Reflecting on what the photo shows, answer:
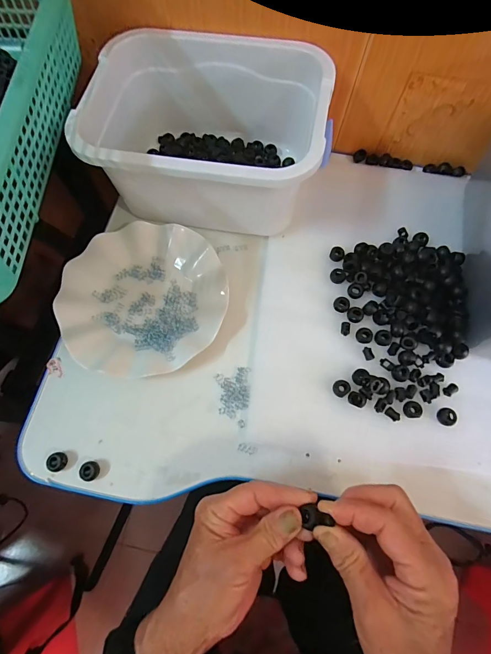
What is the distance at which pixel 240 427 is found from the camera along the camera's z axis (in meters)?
0.353

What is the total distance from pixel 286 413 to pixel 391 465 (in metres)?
0.115

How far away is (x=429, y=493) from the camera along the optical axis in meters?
0.338

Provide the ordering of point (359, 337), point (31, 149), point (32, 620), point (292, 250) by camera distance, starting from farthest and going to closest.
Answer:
point (32, 620) > point (292, 250) > point (359, 337) > point (31, 149)

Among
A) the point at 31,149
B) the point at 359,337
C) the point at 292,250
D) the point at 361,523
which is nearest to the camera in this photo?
the point at 361,523

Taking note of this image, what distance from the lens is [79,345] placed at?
0.360 metres

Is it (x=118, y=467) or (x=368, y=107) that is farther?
(x=368, y=107)

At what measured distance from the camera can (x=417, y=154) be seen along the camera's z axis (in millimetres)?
472

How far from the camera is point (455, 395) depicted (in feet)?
1.167

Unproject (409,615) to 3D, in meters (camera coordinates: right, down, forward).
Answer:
(0.100, 0.176, 0.210)

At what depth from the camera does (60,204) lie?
54.4 cm

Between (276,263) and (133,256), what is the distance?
0.566 ft

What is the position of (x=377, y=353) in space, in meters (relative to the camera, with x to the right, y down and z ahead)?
(0.143, 0.028, 0.371)

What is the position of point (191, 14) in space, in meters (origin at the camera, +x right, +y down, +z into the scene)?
(-0.059, -0.337, 0.370)

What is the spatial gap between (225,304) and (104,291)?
14.2cm

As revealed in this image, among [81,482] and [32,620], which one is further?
[32,620]

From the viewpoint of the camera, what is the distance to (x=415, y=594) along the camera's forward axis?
213 mm

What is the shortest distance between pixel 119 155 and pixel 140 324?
170 mm

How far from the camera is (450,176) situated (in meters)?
0.472

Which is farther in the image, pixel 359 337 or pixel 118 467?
pixel 359 337

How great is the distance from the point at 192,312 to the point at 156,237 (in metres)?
0.107

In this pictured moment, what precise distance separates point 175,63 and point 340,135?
0.744 ft

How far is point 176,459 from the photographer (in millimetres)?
344
